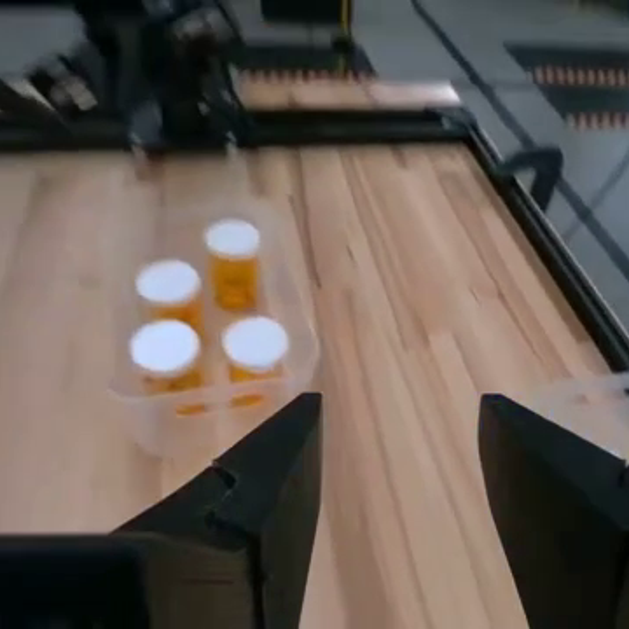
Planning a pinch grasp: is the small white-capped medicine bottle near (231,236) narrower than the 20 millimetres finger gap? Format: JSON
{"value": false}
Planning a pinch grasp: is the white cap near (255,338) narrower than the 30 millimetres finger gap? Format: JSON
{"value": false}
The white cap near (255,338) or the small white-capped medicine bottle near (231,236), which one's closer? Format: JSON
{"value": "white cap"}
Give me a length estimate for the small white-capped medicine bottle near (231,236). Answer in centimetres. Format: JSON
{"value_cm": 7.6}
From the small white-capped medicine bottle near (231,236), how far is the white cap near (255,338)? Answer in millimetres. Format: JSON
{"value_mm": 113}
